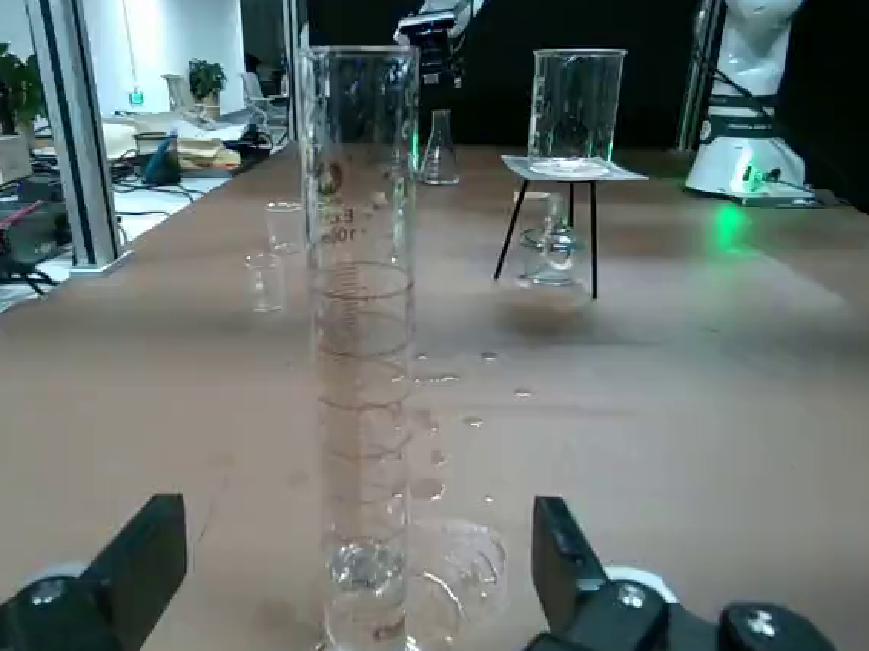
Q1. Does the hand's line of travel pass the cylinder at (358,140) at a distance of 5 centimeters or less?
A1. No

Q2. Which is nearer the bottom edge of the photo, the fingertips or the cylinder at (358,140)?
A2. The fingertips

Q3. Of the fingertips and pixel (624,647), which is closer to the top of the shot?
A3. The fingertips

